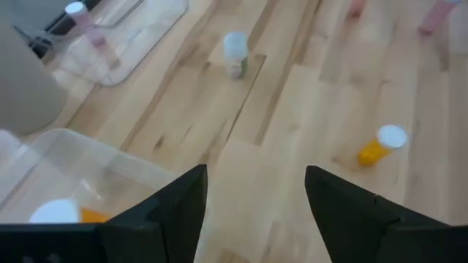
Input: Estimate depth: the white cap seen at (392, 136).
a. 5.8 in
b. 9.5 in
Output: b
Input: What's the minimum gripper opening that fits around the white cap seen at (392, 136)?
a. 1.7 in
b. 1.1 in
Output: b
